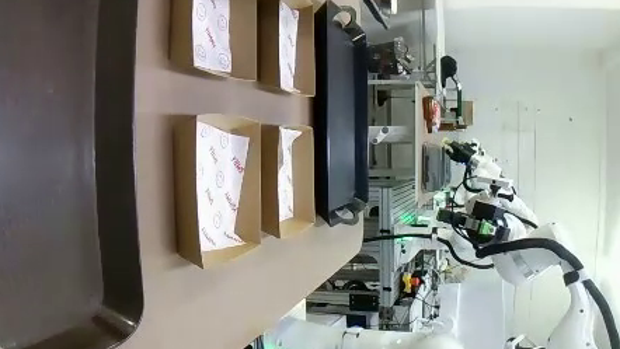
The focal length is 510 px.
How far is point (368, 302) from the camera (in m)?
2.691
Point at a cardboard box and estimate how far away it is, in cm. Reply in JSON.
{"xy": [302, 147], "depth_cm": 77.4}
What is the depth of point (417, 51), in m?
3.888
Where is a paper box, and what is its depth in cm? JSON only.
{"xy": [218, 184], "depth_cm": 53.4}
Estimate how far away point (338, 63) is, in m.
0.943
